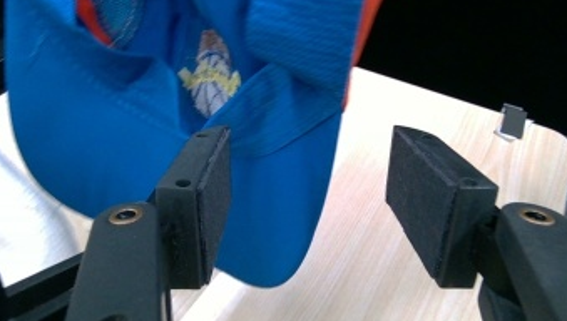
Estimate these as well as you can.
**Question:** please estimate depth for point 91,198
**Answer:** Approximately 19.2 cm.

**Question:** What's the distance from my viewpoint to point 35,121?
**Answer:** Somewhere near 18.5 cm.

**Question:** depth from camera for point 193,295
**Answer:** Close to 27.5 cm.

